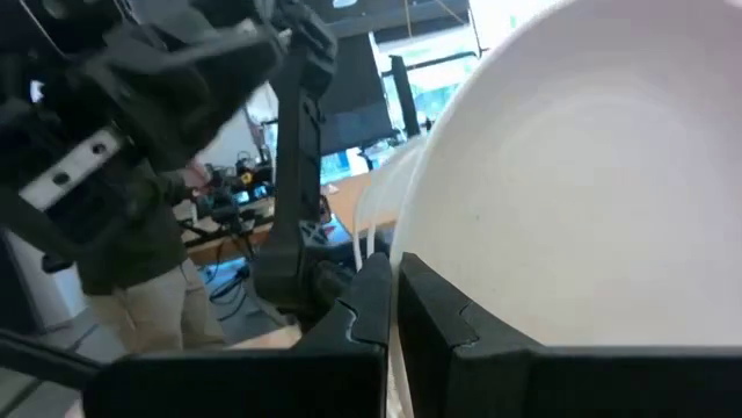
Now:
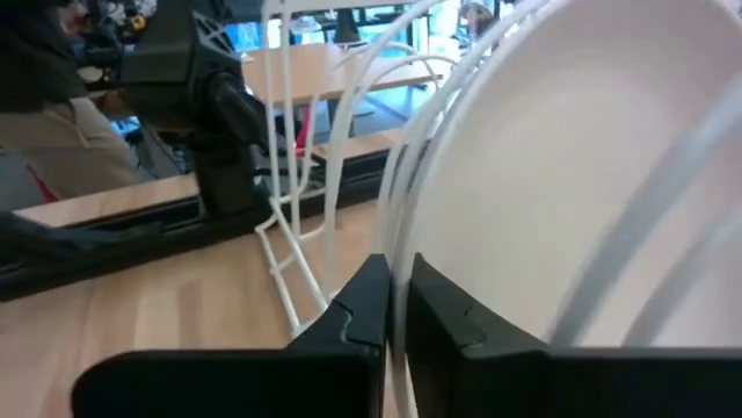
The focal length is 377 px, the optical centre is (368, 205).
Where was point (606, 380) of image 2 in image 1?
on the gripper
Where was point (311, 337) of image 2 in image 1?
on the gripper
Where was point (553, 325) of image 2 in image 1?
out of view
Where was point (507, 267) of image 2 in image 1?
out of view
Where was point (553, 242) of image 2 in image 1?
out of view
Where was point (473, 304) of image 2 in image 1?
on the gripper
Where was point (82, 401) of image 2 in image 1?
on the gripper
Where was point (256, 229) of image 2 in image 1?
hidden
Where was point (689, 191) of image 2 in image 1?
hidden
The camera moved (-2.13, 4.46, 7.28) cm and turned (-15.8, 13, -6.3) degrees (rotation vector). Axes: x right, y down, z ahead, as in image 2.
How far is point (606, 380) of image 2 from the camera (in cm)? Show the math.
Same point in image 1: it moves with the camera, so can't triangulate
Depth ~ 3.4 cm
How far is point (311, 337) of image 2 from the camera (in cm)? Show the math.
Same point in image 1: it moves with the camera, so can't triangulate
Depth ~ 6.1 cm
